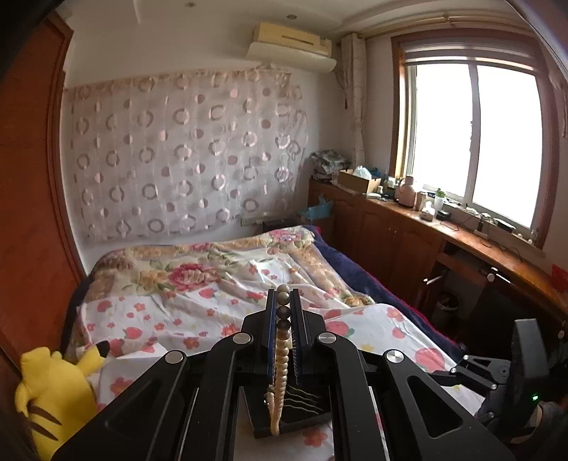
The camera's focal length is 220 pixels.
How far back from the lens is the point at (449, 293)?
51.6 inches
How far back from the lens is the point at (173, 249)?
48.2 inches
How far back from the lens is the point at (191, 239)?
77.6 inches
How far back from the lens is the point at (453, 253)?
41.6 inches
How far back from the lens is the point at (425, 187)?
61.3 inches
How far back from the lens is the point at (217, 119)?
63.7 inches
